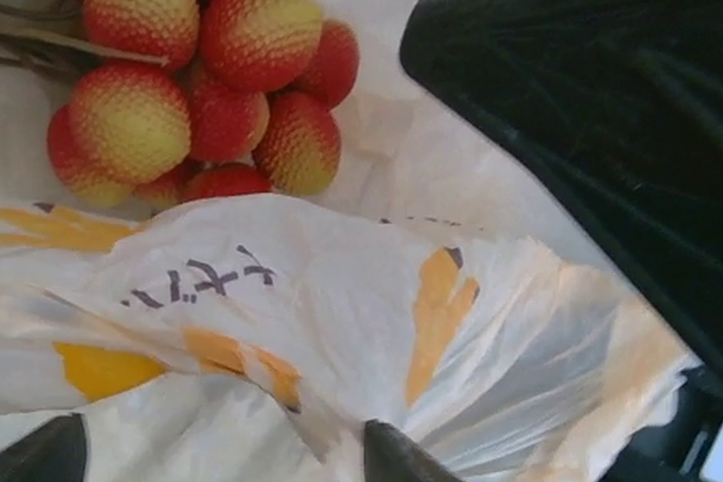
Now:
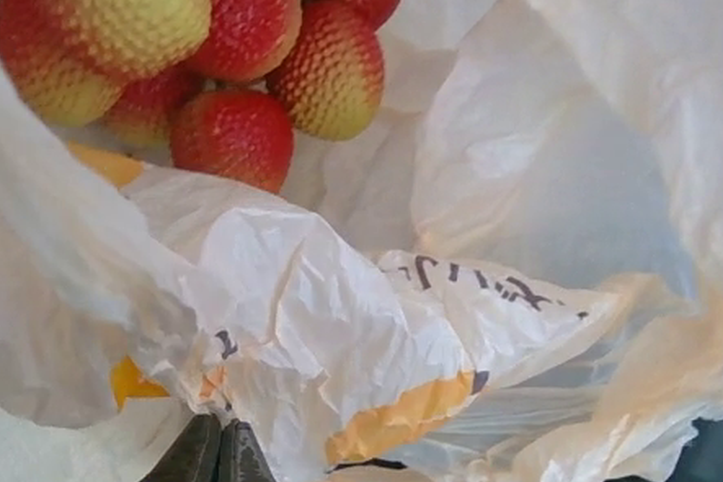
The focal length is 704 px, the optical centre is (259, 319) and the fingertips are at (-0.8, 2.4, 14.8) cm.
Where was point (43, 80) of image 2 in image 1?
[82, 180]
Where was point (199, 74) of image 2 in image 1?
[197, 161]
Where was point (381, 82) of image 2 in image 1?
[337, 151]
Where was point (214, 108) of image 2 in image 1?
[208, 184]
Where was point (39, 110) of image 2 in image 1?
[80, 199]
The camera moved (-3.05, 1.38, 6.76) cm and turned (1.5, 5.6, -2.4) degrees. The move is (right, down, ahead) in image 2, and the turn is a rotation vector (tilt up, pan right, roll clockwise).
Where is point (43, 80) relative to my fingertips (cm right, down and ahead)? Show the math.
In image 1: (82, 180)
Lens distortion: small
Without the rotation = (82, 180) rotated by (-1.5, -5.6, 2.4) degrees = (14, 186)
Parallax in y = 186 - 80 = 106 px
Pixels from centre = 186 - 319 = -133 px
Depth = (focal length * move down - pixels from centre * move ahead) / parallax = (704 * 1.38 - (-133) * 6.76) / 106 = (971.52 - (-899.08)) / 106 = 1870.6 / 106 = 17.6 cm
Right of the camera = (x - centre x) * depth / focal length = (43 - 259) * 17.6 / 704 = -5.4 cm
Down from the camera = (y - centre y) * depth / focal length = (80 - 319) * 17.6 / 704 = -6.0 cm
From the fingertips = (right, down, depth) - fingertips = (-5.4, -6.0, 17.6) - (-0.8, 2.4, 14.8) = (-4.6, -8.4, 2.8) cm
Between the fingers? no
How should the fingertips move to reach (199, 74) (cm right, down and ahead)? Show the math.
In image 1: (197, 161)
Lens distortion: small
Without the rotation = (197, 161) rotated by (-1.5, -5.6, 2.4) degrees = (134, 174)
Parallax in y = 174 - 74 = 100 px
Pixels from centre = 174 - 319 = -145 px
Depth = (focal length * move down - pixels from centre * move ahead) / parallax = (704 * 1.38 - (-145) * 6.76) / 100 = (971.52 - (-980.2)) / 100 = 1951.72 / 100 = 19.5 cm
Right of the camera = (x - centre x) * depth / focal length = (199 - 259) * 19.5 / 704 = -1.7 cm
Down from the camera = (y - centre y) * depth / focal length = (74 - 319) * 19.5 / 704 = -6.8 cm
From the fingertips = (right, down, depth) - fingertips = (-1.7, -6.8, 19.5) - (-0.8, 2.4, 14.8) = (-0.9, -9.2, 4.7) cm
Between the fingers? no
